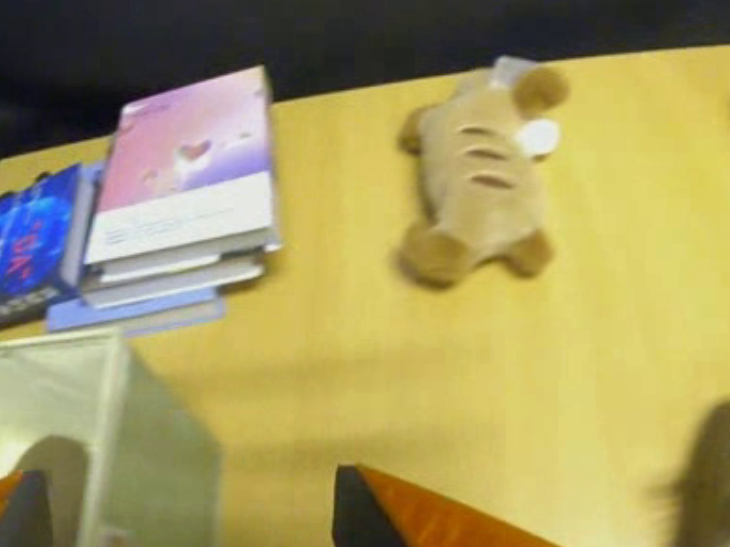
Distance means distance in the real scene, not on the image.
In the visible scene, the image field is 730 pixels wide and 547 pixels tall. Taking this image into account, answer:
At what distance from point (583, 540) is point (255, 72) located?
58.5 cm

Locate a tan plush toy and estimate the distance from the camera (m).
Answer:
(476, 174), 0.496 m

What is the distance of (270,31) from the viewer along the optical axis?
69.4 centimetres

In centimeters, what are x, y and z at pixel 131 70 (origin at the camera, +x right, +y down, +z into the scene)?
(-29.5, -30.7, 72.7)

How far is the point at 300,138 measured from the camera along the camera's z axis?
0.691 metres

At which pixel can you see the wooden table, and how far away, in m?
(570, 383), 0.430 m

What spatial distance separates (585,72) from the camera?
0.666 m

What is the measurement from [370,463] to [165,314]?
233 mm

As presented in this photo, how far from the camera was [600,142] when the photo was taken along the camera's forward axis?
0.584 meters

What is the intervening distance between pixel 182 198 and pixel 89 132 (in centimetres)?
44.1

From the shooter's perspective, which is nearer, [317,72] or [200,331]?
[200,331]

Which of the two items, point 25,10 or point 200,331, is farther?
point 25,10

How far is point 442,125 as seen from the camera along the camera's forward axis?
552 millimetres

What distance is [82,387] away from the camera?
36.8 cm

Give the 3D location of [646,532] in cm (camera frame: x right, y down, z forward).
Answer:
(19.7, 19.0, 34.2)

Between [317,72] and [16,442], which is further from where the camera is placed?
[317,72]

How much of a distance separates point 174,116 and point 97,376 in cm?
35.8

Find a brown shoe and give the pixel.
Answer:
(70,463)

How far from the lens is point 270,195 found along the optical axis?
19.34 inches

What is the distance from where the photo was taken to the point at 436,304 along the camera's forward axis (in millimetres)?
504
